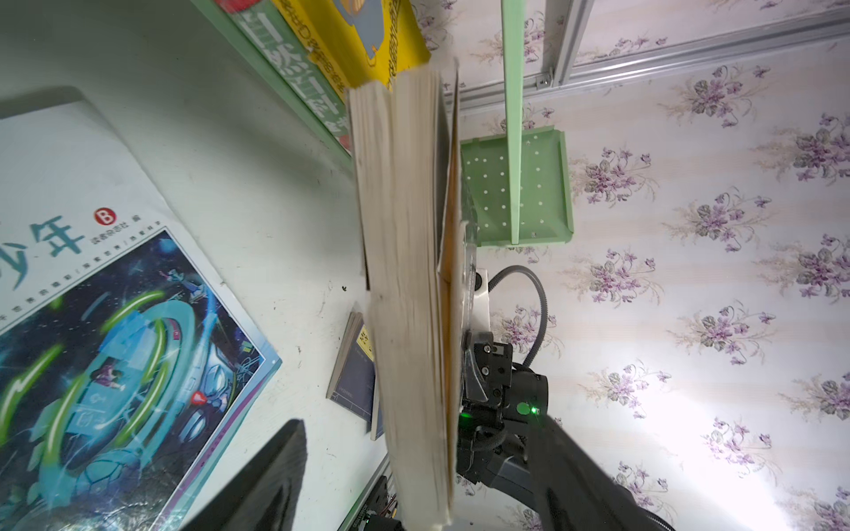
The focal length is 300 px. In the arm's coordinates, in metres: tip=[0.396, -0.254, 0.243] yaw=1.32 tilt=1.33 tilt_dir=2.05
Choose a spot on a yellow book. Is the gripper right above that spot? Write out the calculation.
Yellow book: pixel (361, 39)
Where the gripper would land: (16, 397)
Gap right in the picture: about 0.052 m
Gap up in the picture: about 0.220 m
Picture right, in the arm's axes = (cos(yaw), sin(yaw)) = (cos(1.32), sin(1.32)) = (0.248, 0.969)
Picture up, in the arm's axes = (-sin(yaw), cos(yaw)) = (-0.969, 0.248)
Move = gap right * picture right + gap up * picture up = 0.052 * (0.248, 0.969) + 0.220 * (-0.969, 0.248) = (-0.200, 0.105) m
Goal = tip + move = (0.396, -0.254) + (-0.200, 0.105) = (0.196, -0.149) m
Distance to move = sqrt((-0.200)^2 + 0.105^2) = 0.226 m
Lined up (within 0.02 m)? 0.226 >= 0.02, so no
